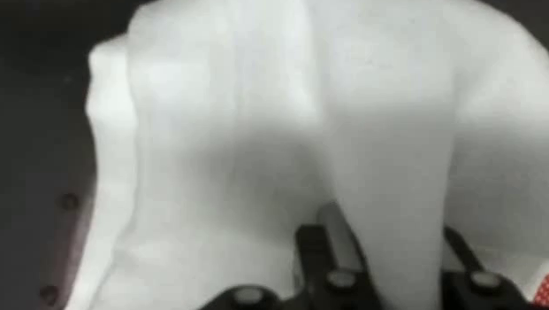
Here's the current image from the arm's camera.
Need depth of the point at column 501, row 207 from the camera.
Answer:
Approx. 167 millimeters.
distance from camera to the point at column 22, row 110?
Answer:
Approx. 171 millimeters.
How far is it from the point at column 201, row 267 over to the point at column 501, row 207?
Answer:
Approx. 78 millimeters.
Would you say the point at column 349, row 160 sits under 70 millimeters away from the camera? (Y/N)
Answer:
N.
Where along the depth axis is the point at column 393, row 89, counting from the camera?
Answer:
Approx. 151 millimeters.
